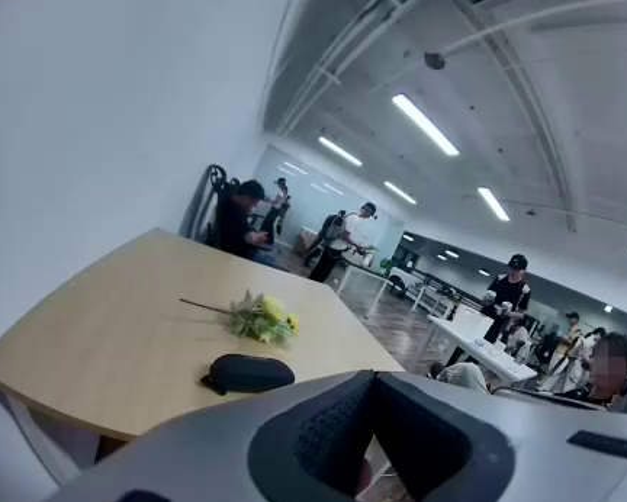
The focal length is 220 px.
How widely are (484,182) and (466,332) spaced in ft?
13.154

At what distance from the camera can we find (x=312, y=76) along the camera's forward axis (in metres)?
2.448

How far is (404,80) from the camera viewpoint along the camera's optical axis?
265.4cm

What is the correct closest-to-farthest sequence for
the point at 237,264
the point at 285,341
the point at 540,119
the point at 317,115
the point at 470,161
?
the point at 285,341, the point at 237,264, the point at 540,119, the point at 470,161, the point at 317,115

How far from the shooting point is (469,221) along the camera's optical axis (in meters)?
4.516

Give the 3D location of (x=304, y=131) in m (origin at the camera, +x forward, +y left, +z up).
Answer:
(5.358, 0.339, 3.031)

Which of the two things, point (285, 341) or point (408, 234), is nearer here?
point (285, 341)

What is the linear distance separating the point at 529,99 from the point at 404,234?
4097 mm

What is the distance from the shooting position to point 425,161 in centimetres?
461.1

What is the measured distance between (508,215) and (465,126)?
6.487 feet

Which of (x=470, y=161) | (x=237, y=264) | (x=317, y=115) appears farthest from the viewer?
(x=317, y=115)

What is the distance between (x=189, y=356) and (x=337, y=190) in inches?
212.35

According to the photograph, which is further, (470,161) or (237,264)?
(470,161)

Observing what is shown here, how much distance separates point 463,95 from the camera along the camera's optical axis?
2.190 metres

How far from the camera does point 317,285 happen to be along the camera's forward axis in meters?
1.280

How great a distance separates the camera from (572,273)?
2414 mm

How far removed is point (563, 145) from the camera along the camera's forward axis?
149.6 centimetres

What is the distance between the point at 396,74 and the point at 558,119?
1985 mm

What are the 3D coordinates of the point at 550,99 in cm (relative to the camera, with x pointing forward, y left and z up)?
(120.5, -234.7, 172.6)

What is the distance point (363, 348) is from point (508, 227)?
17.080 ft

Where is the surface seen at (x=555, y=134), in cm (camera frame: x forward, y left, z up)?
(149.3, -280.9, 155.1)

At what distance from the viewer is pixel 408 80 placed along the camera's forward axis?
260.5cm

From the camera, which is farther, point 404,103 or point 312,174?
point 312,174
